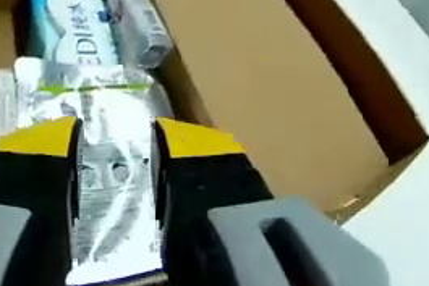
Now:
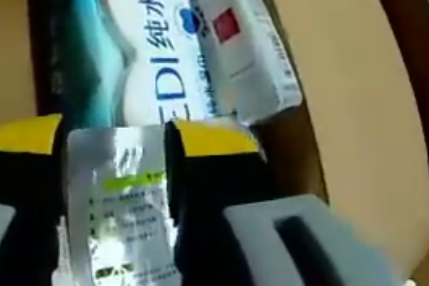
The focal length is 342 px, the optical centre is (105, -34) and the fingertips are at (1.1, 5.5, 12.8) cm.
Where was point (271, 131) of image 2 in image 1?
[164, 75]
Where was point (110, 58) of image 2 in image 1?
[51, 36]
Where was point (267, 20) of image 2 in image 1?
[147, 4]
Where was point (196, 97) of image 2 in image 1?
[106, 55]
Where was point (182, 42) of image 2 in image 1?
[96, 26]
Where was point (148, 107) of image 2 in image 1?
[71, 56]
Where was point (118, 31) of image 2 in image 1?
[56, 23]
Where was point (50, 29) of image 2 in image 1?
[25, 36]
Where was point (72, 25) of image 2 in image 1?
[32, 25]
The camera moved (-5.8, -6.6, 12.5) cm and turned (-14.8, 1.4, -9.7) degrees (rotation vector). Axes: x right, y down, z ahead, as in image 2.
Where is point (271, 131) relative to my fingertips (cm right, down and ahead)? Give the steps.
Same point in image 1: (164, 75)
Lens distortion: too large to triangulate
Depth by eye ≈ 15.2 cm
Right of the camera ≈ 8.9 cm
Down from the camera ≈ 8.9 cm
Offset = (right, down, depth) - fingertips = (8.9, 8.9, 15.2) - (1.1, 5.5, 12.8) = (7.8, 3.4, 2.4) cm
Would closing now pinch that exact spot? no
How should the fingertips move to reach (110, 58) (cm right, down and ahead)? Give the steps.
Same point in image 1: (51, 36)
Lens distortion: small
Corrected for the turn = (51, 36) rotated by (14.8, -1.4, 9.7) degrees = (40, -63)
Parallax in y = -63 - 58 = -121 px
Pixels from centre = -63 - (-34) = -29 px
Depth = (focal length × move down - pixels from centre × move ahead) / parallax = (342 × (-6.6) - (-29) × 12.5) / (-121) = (-2257.2 - (-362.5)) / (-121) = -1894.7 / (-121) = 15.7 cm
Right of the camera ≈ 0.2 cm
Down from the camera ≈ 4.4 cm
Offset = (right, down, depth) - fingertips = (0.2, 4.4, 15.7) - (1.1, 5.5, 12.8) = (-0.9, -1.1, 2.9) cm
Would closing now pinch that exact spot? no
